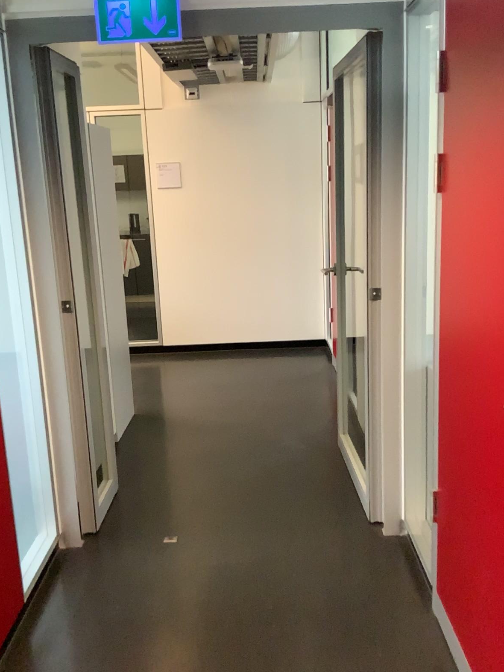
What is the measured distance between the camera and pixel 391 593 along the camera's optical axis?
2607 millimetres

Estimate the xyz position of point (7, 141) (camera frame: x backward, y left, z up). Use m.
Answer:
(-2.60, 0.95, 0.75)

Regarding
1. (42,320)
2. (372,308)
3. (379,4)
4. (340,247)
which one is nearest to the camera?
(379,4)

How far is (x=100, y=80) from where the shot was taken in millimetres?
4381

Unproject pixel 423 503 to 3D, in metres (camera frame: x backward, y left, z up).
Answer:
(-2.76, -0.70, -0.68)

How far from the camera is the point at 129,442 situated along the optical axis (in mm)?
4121

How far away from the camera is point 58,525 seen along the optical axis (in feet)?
9.63

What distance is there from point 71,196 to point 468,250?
1.71 metres

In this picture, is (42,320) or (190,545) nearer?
(42,320)

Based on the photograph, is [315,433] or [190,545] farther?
[315,433]

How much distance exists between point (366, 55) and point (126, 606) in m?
2.33

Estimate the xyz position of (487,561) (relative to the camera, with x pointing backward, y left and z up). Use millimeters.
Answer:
(-1819, -628, -599)

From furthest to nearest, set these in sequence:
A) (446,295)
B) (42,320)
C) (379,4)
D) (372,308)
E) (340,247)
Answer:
1. (340,247)
2. (372,308)
3. (42,320)
4. (379,4)
5. (446,295)

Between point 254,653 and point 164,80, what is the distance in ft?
12.4

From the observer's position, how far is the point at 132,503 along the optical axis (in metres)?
3.39

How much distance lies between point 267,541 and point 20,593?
1.04 m

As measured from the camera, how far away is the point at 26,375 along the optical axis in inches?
107

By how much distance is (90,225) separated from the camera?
352cm

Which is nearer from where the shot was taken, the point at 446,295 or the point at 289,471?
the point at 446,295

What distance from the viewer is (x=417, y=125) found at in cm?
251

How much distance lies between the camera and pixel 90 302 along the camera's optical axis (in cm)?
352

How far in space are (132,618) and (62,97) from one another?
81.1 inches

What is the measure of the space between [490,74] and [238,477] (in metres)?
2.52
